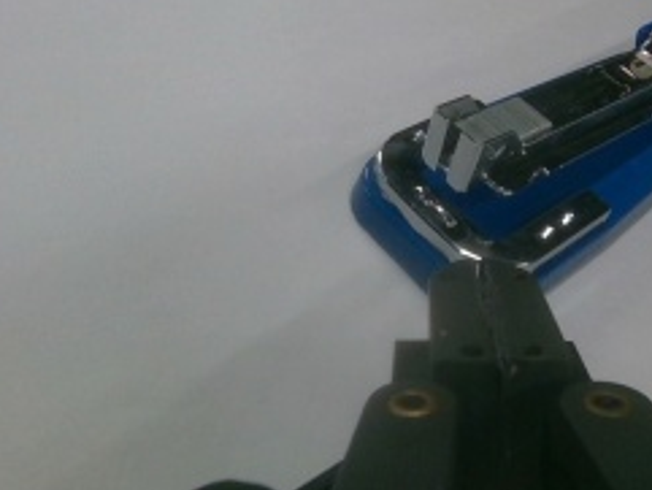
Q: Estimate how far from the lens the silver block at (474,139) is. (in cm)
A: Roughly 12.6cm.
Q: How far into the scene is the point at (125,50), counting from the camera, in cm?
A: Looks like 20.1cm.
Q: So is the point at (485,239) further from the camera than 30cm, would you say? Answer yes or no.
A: no
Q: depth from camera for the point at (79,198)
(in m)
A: I'd estimate 0.161m.
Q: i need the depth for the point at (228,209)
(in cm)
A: Maybe 16.1cm.
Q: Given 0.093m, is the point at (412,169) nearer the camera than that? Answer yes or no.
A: no
